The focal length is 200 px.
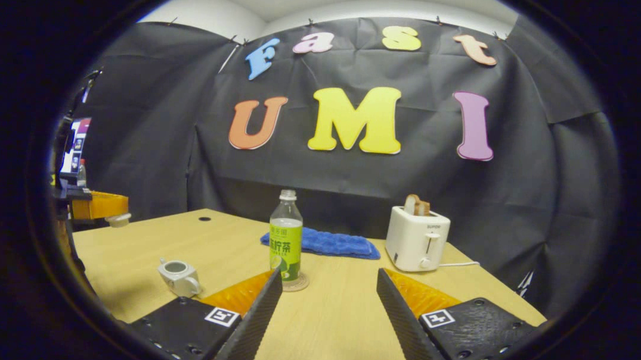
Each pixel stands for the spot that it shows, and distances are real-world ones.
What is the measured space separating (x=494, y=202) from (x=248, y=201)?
105.4cm

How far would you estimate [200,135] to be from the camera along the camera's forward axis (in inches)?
40.75

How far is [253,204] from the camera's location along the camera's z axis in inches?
33.58

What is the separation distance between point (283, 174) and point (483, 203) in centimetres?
81.0

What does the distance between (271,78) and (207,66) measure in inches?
26.37

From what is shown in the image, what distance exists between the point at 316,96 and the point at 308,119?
13.0 centimetres

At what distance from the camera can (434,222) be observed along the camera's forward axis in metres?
0.38

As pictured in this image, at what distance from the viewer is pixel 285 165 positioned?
0.80 meters

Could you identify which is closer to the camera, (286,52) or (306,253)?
(306,253)

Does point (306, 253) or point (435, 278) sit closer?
point (435, 278)

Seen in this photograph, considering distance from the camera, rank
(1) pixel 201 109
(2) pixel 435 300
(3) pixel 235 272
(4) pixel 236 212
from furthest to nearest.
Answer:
1. (1) pixel 201 109
2. (4) pixel 236 212
3. (3) pixel 235 272
4. (2) pixel 435 300

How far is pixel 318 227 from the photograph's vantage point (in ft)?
2.47

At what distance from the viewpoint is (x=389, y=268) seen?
17.20 inches

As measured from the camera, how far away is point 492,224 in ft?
1.57

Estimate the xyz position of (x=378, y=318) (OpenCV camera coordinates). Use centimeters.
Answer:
(9.2, 26.2, 22.9)

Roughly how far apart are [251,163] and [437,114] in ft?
2.73

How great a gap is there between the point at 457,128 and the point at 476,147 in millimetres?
106

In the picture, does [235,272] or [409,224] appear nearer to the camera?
[235,272]

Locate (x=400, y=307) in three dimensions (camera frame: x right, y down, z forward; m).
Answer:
(0.044, 0.082, 0.079)

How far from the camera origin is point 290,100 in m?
0.84

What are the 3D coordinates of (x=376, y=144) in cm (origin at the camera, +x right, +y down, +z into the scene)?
(20.4, -14.8, 67.1)

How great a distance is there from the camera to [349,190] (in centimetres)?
69.4

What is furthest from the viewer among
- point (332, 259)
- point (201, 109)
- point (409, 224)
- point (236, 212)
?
point (201, 109)
